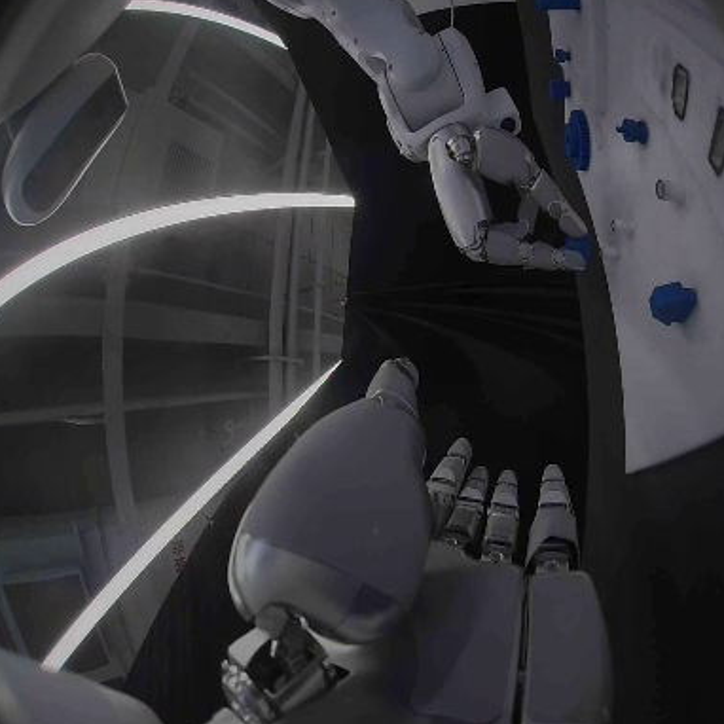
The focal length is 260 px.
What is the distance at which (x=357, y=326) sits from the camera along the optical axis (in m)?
1.469

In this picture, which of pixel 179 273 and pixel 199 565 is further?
pixel 179 273

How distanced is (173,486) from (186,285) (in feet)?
4.130

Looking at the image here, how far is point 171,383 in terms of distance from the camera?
65.30 inches

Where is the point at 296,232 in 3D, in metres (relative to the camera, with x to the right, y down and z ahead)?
(-0.625, -0.982, 2.329)

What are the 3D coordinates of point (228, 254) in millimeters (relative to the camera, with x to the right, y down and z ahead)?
(-1129, -728, 1989)

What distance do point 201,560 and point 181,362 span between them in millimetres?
1383

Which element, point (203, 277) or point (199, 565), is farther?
point (203, 277)

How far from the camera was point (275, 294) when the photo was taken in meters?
2.209

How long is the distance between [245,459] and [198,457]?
32.69 inches

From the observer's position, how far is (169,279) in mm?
1639

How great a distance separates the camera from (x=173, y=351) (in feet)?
5.473

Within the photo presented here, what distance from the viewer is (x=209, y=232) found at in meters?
1.843

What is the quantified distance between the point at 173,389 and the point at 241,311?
2.506 ft

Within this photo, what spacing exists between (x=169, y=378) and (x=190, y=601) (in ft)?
4.698

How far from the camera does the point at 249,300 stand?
215.9 centimetres

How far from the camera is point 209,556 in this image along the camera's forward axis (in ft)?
2.385

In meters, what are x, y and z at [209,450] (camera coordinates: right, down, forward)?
(-1.289, 0.565, 1.931)

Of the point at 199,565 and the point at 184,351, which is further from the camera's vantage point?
the point at 184,351

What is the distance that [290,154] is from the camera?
2.257m

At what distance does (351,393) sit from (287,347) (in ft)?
3.565
